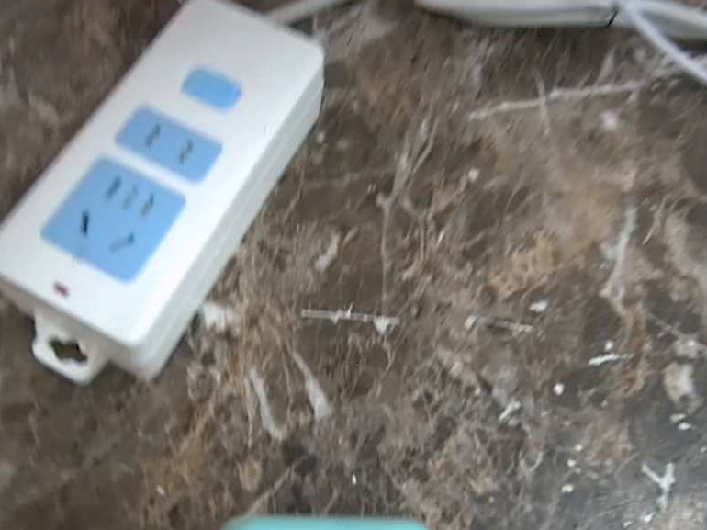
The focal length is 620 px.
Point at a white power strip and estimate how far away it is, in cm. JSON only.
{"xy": [110, 250], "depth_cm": 18.9}
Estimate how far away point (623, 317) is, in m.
0.226
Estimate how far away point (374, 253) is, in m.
0.230
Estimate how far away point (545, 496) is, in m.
0.198
